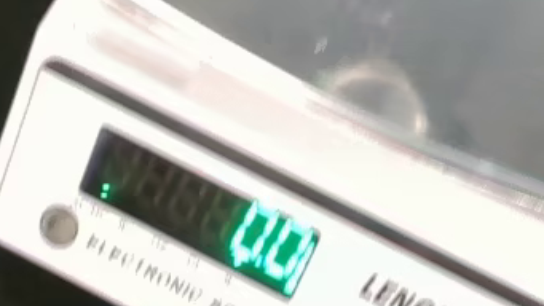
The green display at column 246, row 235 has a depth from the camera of 0.30 metres.
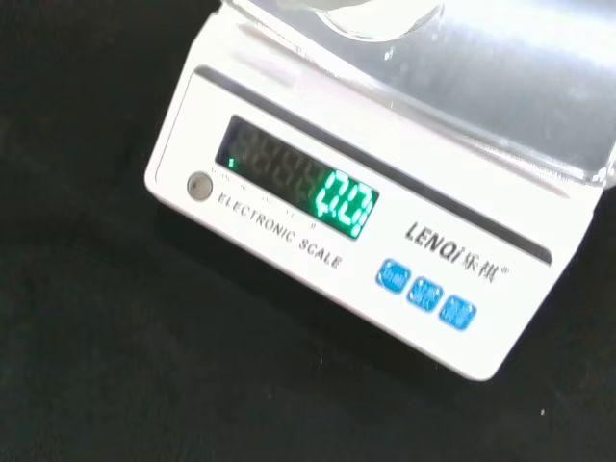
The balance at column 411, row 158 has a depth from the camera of 0.26 metres.
